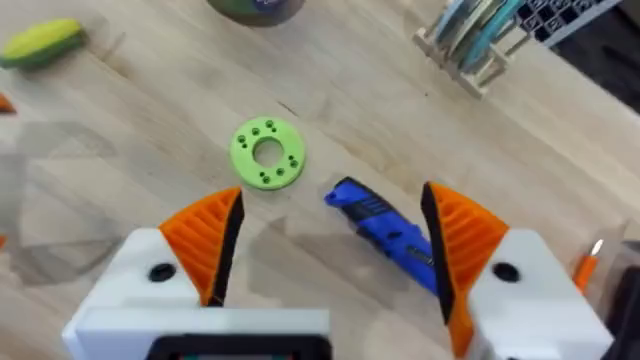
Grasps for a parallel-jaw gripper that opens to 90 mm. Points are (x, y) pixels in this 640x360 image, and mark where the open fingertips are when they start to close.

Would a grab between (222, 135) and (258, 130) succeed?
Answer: No

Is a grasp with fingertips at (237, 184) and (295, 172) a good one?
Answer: No

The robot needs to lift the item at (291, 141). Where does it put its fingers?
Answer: [[231, 176], [305, 174]]

